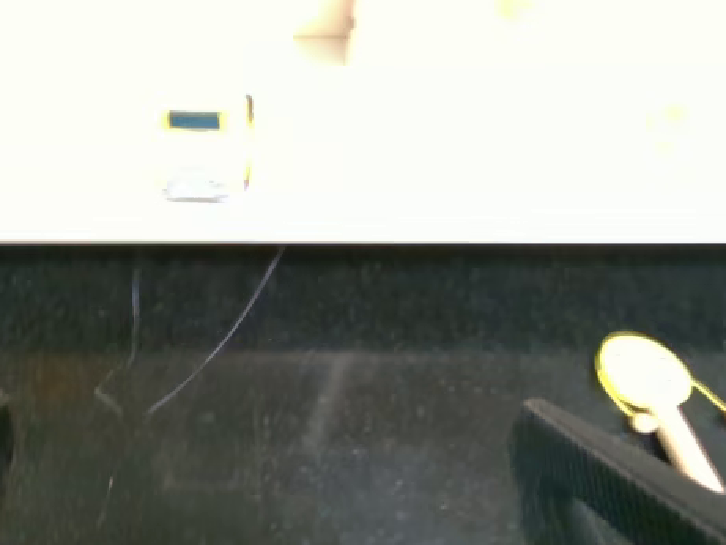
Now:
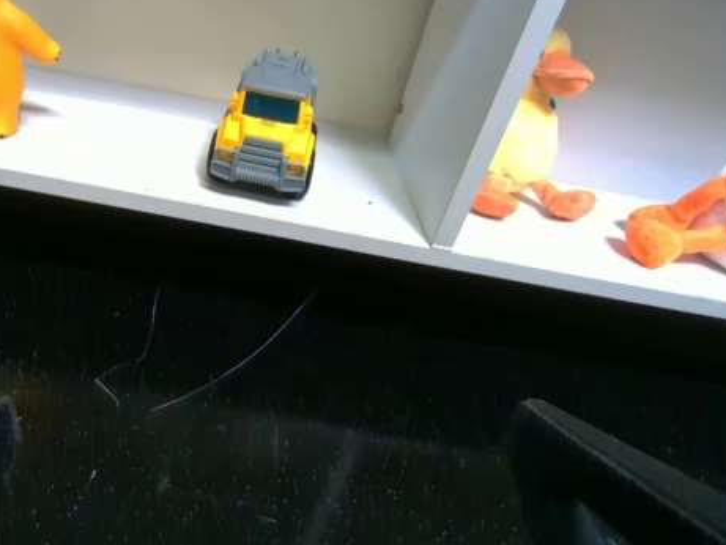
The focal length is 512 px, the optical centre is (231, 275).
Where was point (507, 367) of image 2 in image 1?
[476, 290]
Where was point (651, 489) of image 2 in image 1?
on the gripper
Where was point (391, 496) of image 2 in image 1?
[357, 456]
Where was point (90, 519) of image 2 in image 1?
[114, 524]
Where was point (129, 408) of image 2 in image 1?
[129, 413]
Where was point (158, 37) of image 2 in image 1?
out of view
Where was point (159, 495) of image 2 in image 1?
[165, 492]
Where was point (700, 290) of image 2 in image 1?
[652, 232]
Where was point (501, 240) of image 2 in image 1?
[455, 202]
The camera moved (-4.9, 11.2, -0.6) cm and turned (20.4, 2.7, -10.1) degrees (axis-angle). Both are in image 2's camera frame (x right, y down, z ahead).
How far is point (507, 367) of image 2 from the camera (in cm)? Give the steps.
Same point in image 1: (476, 290)
Lens distortion: small
Without the rotation = (476, 290) rotated by (-20.4, -2.7, 10.1) degrees = (444, 525)
Parallax in y = 525 − 367 = 158 px
Pixels from centre = 525 − 275 = 250 px
Depth = (focal length × move down − pixels from centre × move ahead) / parallax = (512 × 11.2 − 250 × (-0.6)) / 158 = (5734.4 − (-150)) / 158 = 5884.4 / 158 = 37.2 cm
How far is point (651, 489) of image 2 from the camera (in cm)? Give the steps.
Same point in image 1: it moves with the camera, so can't triangulate
Estimated depth ≈ 6.6 cm
